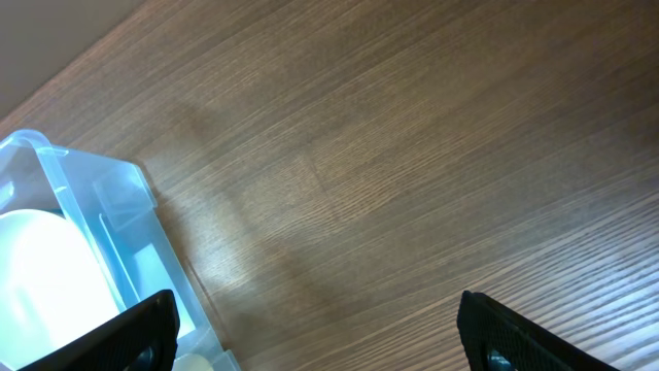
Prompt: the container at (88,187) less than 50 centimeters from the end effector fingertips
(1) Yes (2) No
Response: 1

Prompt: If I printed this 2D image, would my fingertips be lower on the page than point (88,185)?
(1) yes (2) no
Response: 1

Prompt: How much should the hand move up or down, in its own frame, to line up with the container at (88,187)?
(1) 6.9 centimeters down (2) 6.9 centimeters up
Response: 1

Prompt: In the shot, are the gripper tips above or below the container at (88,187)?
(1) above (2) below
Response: 2

